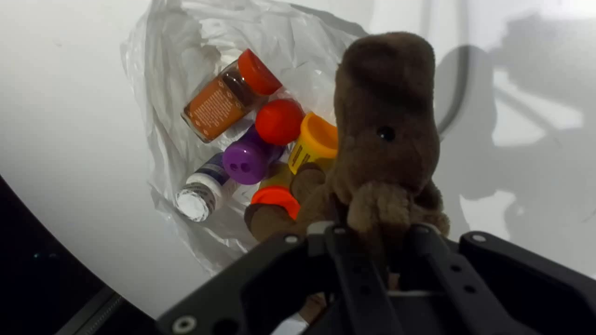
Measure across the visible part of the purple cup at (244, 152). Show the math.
Actual size ≈ 4.2 cm
Edges: (232, 143), (267, 170)
Size in pixels = √((267 − 232)² + (170 − 143)²) = 44 px
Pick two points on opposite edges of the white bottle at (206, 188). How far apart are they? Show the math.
Actual size ≈ 4.4 cm
Edges: (193, 173), (221, 205)
Size in pixels = √((221 − 193)² + (205 − 173)²) = 43 px
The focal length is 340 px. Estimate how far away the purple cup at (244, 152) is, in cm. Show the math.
Distance from the camera = focal length × actual size / size in pixels = 340 × 4.2 / 44 = 32.5 cm
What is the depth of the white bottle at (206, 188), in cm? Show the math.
Distance from the camera = focal length × actual size / size in pixels = 340 × 4.4 / 43 = 34.8 cm
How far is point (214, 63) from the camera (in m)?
0.337
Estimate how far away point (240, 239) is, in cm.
38.8
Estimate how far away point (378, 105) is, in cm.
13.5
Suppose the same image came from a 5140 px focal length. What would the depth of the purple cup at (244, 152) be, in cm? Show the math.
Distance from the camera = focal length × actual size / size in pixels = 5140 × 4.2 / 44 = 490.6 cm
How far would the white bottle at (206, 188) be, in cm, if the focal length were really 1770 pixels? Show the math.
Distance from the camera = focal length × actual size / size in pixels = 1770 × 4.4 / 43 = 181.1 cm
